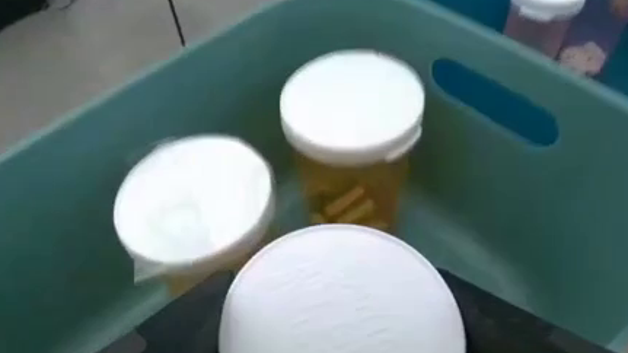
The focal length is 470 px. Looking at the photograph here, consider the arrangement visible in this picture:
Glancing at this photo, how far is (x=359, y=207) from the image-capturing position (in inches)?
6.36

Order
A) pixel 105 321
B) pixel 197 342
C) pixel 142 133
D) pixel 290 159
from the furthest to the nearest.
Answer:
pixel 290 159 > pixel 105 321 > pixel 142 133 > pixel 197 342

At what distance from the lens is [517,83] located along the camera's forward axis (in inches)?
5.68

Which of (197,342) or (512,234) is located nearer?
(197,342)

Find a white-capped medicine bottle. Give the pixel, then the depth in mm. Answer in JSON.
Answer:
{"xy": [340, 326], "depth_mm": 81}

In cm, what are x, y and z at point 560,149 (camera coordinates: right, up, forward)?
(7.2, 0.8, 14.2)

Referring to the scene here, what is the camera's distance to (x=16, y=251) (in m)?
0.14

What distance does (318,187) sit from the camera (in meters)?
0.15

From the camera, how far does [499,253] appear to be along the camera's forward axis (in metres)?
0.18

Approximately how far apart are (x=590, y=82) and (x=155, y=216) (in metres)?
0.12

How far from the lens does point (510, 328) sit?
0.07 meters

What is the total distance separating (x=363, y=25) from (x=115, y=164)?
3.79 inches

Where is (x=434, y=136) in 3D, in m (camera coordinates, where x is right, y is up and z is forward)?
(0.044, 0.014, 0.178)

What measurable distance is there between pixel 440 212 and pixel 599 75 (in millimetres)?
126

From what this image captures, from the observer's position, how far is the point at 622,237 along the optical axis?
0.13 metres

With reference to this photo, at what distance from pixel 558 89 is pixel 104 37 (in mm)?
1896

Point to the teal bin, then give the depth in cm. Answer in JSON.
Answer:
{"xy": [10, 248], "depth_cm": 13.7}

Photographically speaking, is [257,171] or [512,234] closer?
[257,171]

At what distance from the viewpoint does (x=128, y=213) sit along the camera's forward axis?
125 millimetres
